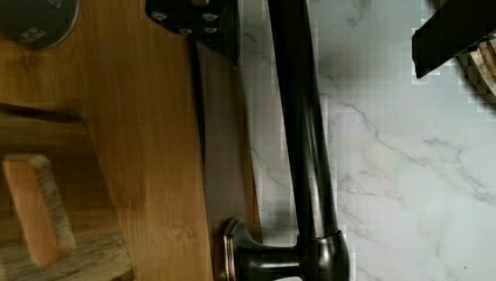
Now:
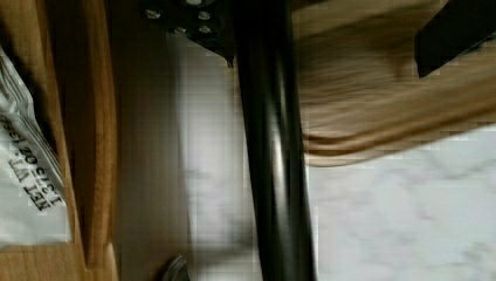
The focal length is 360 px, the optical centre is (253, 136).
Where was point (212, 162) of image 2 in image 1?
[452, 132]
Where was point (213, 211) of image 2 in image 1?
[455, 174]
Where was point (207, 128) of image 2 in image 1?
[446, 104]
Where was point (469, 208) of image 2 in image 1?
out of view
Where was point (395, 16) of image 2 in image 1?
out of view
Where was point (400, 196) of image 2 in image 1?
out of view
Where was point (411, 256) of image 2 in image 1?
out of view
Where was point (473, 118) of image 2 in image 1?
out of view
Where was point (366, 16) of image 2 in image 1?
out of view
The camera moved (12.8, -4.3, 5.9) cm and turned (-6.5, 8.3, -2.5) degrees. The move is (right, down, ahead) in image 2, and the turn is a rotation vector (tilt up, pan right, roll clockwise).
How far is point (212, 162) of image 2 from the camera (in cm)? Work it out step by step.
Match in image 1: (452, 132)
Lens distortion: small
Corrected for the turn = (452, 132) rotated by (6.5, -8.3, 2.5) degrees = (390, 100)
Parallax in x = 390 - 212 = 178 px
Pixels from centre = 390 - 253 = 137 px
Depth = (focal length · move right - pixels from centre · move ahead) / parallax = (360 · 12.8 - 137 · 5.9) / 178 = (4608 - 808.3) / 178 = 3799.7 / 178 = 21.3 cm
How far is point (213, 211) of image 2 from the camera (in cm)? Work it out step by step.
Match in image 1: (455, 174)
Lens distortion: small
Corrected for the turn = (455, 174) rotated by (6.5, -8.3, 2.5) degrees = (389, 139)
Parallax in x = 389 - 213 = 176 px
Pixels from centre = 389 - 253 = 136 px
Depth = (focal length · move right - pixels from centre · move ahead) / parallax = (360 · 12.8 - 136 · 5.9) / 176 = (4608 - 802.4) / 176 = 3805.6 / 176 = 21.6 cm
